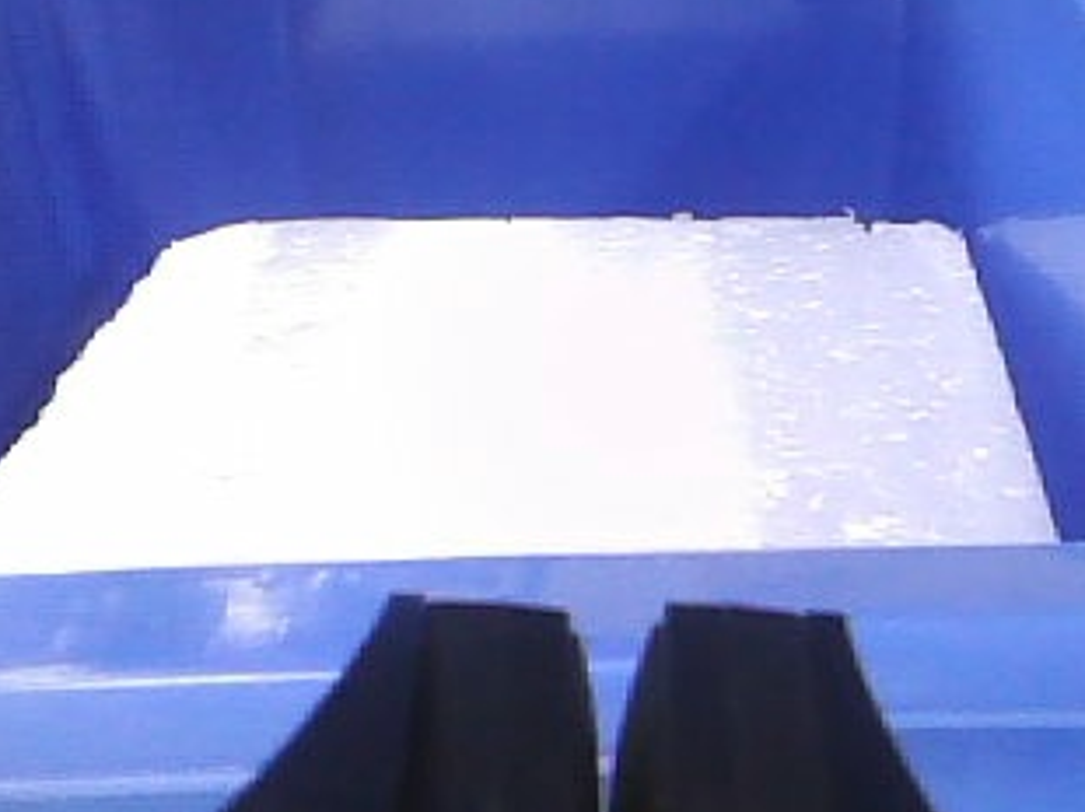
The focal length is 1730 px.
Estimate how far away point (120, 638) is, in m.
0.197
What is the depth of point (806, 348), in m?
0.458
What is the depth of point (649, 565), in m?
0.208
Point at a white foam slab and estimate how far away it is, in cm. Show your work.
Pixel: (306, 386)
Opposite edges: (52, 400), (1007, 371)
Span in pixels = √((1007 − 52)² + (400 − 371)²) = 955 px
Real span ≈ 24.3 cm
Depth = focal length × real span / span in pixels = 1730 × 24.3 / 955 = 44.0 cm
